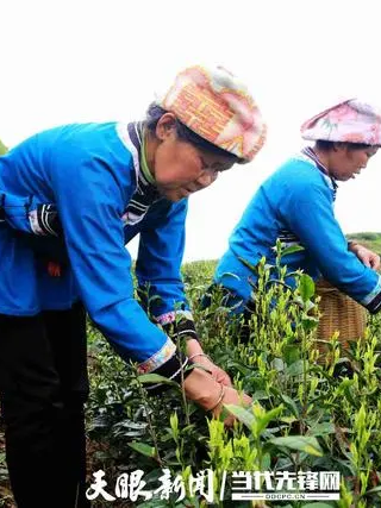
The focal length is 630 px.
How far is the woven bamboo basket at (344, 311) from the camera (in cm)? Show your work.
Opposite edges: (323, 279), (323, 353)
Physical size ≈ 35.7 cm
Size in pixels = 353 − 279 = 74 px
Distance = focal length × physical size / size in pixels = 630 × 35.7 / 74 = 303.9 cm
